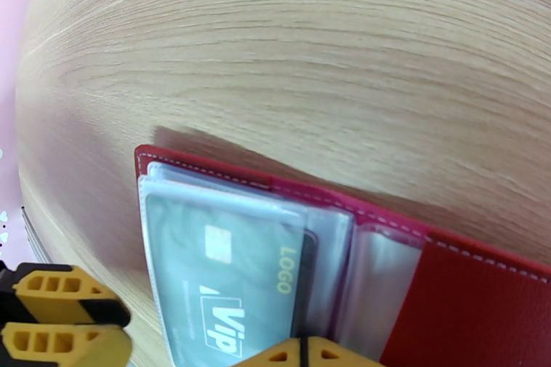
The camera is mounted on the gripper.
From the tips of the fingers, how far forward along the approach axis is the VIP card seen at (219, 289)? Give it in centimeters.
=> 1.1
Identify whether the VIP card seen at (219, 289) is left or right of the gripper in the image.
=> left
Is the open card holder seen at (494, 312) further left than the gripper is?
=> no
